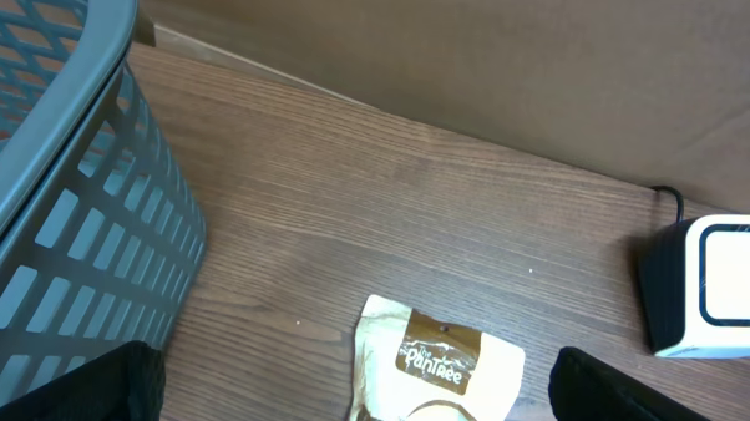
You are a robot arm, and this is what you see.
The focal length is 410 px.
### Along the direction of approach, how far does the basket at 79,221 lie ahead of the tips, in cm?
9.6

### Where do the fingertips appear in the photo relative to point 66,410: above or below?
above

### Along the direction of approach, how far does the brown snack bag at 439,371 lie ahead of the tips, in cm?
19.2

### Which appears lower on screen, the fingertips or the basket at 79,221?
the fingertips

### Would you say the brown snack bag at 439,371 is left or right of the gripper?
right

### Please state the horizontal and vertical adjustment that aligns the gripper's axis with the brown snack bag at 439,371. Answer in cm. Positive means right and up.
7.6, -20.3

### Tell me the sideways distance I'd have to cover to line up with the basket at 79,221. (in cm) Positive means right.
-12.6

